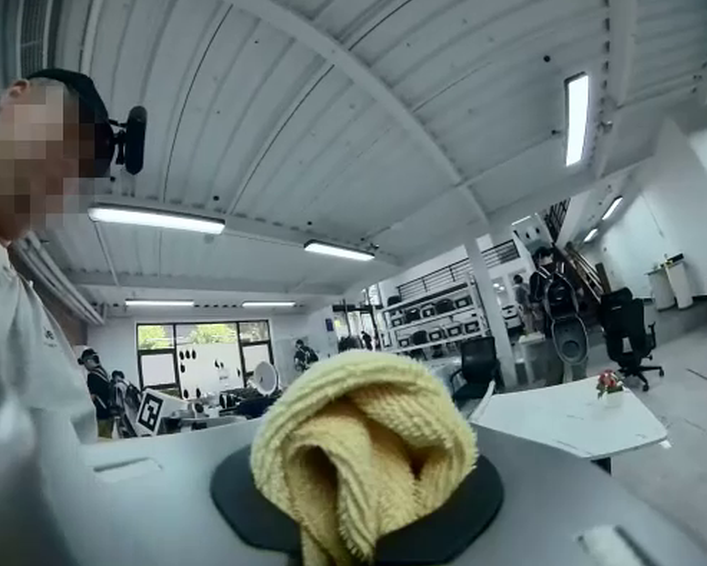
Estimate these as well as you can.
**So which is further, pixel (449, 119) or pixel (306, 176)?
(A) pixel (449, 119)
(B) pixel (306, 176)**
(B)

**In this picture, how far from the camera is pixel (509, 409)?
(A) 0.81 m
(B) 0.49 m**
(A)

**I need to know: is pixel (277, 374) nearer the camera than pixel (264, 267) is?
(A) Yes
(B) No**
(A)

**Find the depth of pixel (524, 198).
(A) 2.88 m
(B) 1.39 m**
(A)

